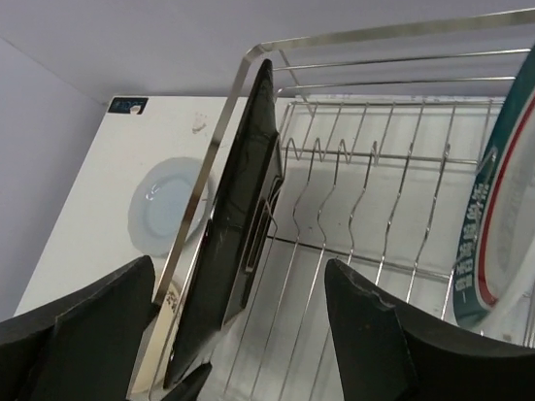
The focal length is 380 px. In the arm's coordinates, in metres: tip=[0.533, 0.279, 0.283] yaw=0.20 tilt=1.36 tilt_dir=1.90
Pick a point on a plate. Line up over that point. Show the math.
Plate: at (514, 221)
Spot straight below the gripper: (390, 342)
Gap right in the image ~ 0.112 m
Gap up in the image ~ 0.062 m
Image right, in the arm's axes = (cos(yaw), sin(yaw)) = (cos(0.20), sin(0.20)) = (0.980, 0.199)
Image up, in the arm's axes = (-sin(yaw), cos(yaw)) = (-0.199, 0.980)
Move = gap right * image right + gap up * image up = 0.112 * (0.980, 0.199) + 0.062 * (-0.199, 0.980) = (0.097, 0.083) m
New position = tip + move = (0.533, 0.279) + (0.097, 0.083) = (0.630, 0.362) m
Length of the move = sqrt(0.097**2 + 0.083**2) = 0.128 m
Lined up before moving (within 0.02 m)? 0.128 >= 0.02, so no
